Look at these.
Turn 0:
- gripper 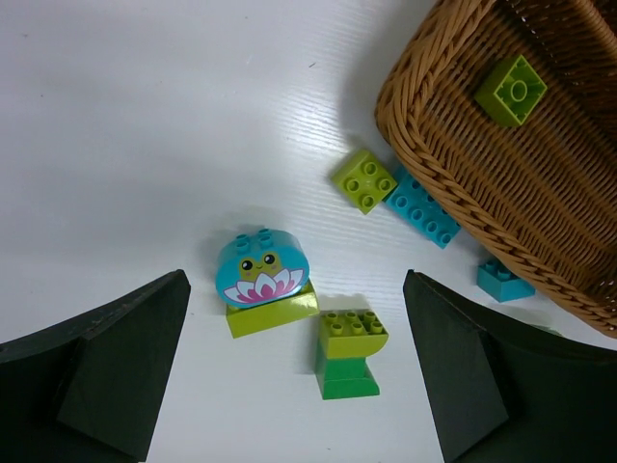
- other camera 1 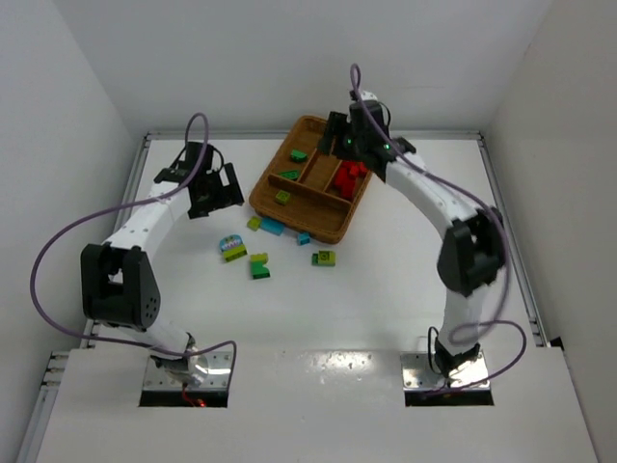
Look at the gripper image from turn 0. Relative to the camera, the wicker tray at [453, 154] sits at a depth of 27.5 cm.
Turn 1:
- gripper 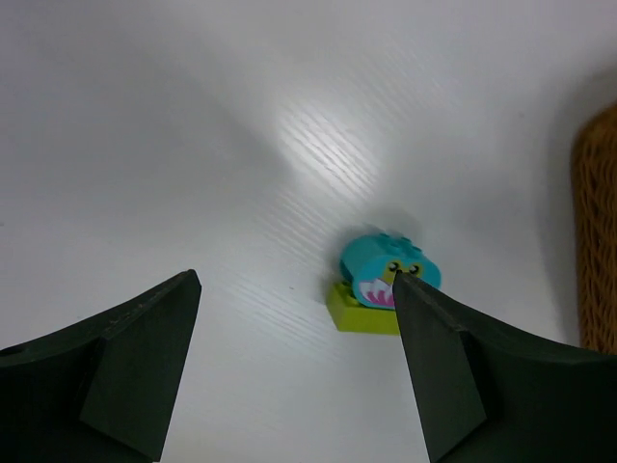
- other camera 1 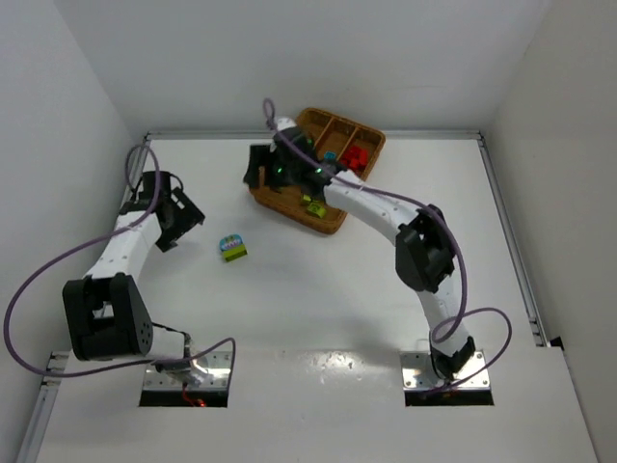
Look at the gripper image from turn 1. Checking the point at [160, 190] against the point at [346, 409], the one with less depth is the point at [160, 190].
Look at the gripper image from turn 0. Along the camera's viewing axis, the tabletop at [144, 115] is 23.4 cm out.
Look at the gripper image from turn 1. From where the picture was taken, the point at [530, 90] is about 24.8 cm away.
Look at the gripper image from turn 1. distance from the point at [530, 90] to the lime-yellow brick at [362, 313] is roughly 18.4 cm
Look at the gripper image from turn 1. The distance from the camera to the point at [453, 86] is 23.5 cm.
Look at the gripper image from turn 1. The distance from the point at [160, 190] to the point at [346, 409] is 23.5 cm.
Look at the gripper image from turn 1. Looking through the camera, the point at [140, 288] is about 23.9 cm away.
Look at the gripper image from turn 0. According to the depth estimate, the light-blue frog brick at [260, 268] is 25.0 cm from the camera.
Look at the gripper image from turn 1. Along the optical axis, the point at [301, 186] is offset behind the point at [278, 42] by 3.4 cm.
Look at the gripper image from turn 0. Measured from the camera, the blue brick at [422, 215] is 27.2 cm away.
